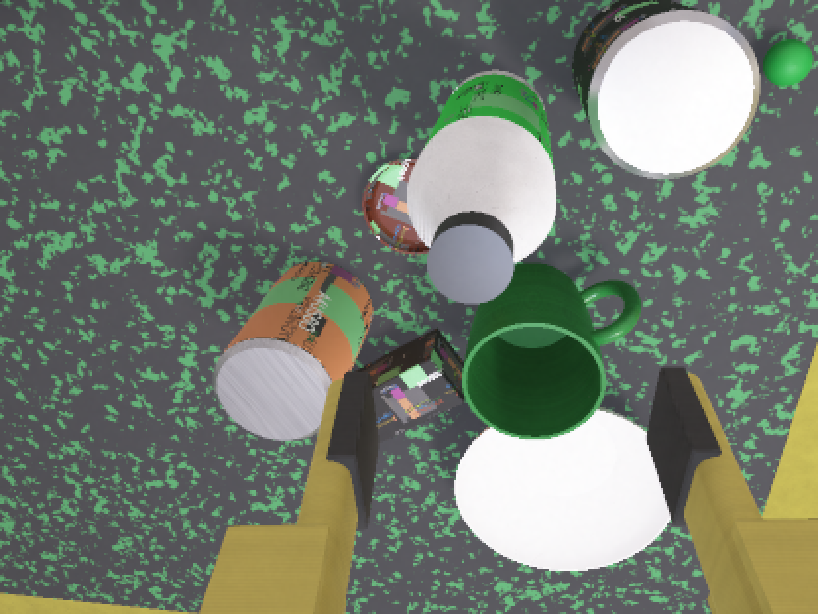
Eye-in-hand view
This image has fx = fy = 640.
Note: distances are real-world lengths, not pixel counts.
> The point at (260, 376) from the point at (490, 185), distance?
0.203 metres
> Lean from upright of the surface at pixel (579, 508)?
52 degrees
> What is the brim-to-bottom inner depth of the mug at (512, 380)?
0.089 metres
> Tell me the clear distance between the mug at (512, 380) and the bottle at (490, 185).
0.060 metres
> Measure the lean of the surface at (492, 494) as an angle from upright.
47 degrees
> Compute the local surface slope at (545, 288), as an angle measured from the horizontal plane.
86 degrees
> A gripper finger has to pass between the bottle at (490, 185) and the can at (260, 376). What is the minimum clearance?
0.114 metres
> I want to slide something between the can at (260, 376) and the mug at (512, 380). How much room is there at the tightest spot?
0.073 metres
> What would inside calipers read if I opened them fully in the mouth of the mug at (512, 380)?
0.079 metres
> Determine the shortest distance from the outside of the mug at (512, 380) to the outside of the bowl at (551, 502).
0.013 metres
